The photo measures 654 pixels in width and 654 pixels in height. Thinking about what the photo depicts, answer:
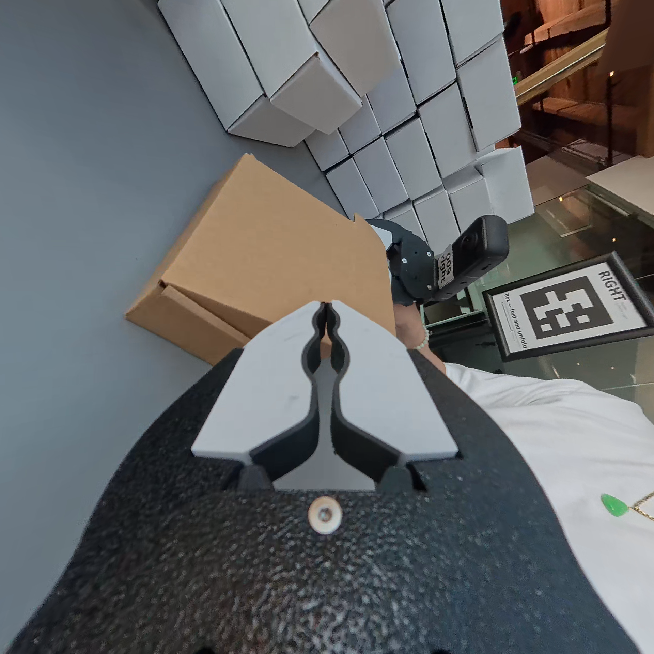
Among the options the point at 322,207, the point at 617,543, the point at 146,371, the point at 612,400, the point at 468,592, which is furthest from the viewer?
the point at 612,400

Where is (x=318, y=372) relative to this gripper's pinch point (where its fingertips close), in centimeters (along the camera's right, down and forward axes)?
(-0.8, 5.7, 13.4)

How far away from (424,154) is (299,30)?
0.274 m

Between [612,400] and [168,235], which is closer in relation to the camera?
[168,235]

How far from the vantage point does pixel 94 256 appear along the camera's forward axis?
0.140m

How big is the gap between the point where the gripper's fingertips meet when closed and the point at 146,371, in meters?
0.101

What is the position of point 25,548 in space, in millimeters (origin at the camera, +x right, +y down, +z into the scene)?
(-104, 76, 95)

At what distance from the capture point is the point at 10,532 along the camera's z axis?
0.305 feet

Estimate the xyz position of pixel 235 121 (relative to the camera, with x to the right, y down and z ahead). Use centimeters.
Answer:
(-8.6, -19.3, 25.8)

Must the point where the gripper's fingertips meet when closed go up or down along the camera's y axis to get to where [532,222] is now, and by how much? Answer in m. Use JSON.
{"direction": "up", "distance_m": 1.484}

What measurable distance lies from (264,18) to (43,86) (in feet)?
0.544

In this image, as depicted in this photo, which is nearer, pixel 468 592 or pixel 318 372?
pixel 468 592

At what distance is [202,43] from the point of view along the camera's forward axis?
0.236 metres

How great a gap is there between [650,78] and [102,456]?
4835 mm

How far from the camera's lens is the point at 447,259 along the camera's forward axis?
0.292 meters

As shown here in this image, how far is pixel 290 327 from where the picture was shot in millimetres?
105

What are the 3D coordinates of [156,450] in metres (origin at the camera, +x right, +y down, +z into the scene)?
(-0.039, 0.028, 0.063)

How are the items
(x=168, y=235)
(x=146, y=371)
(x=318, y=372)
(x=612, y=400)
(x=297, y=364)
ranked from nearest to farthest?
(x=297, y=364), (x=146, y=371), (x=168, y=235), (x=318, y=372), (x=612, y=400)

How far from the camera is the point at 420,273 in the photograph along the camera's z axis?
300 millimetres

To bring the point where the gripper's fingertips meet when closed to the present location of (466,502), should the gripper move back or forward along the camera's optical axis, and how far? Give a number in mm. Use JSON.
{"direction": "back", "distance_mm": 89}

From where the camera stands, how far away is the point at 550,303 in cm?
74.8

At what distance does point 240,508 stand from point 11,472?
0.109 meters

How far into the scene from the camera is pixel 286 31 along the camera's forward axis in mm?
212

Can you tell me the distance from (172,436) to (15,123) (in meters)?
0.176

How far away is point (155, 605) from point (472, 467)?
2.40 inches

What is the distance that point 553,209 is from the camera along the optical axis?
12.219ft

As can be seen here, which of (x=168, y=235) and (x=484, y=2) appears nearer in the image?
(x=168, y=235)
